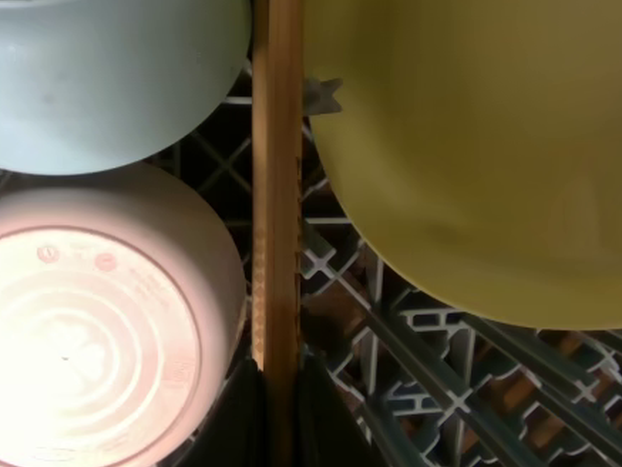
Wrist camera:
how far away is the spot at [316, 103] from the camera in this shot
13.8 centimetres

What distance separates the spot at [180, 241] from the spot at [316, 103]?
5.9 centimetres

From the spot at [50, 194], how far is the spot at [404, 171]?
12.0 centimetres

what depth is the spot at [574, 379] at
18.5 centimetres

